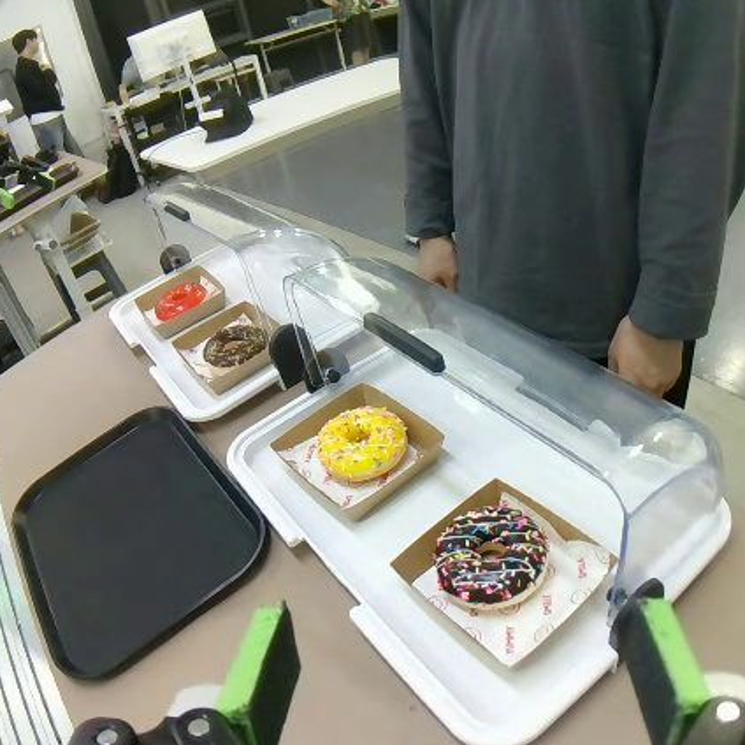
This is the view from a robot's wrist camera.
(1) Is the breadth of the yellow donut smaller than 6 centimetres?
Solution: no
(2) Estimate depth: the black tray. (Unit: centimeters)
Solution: about 64.0 centimetres
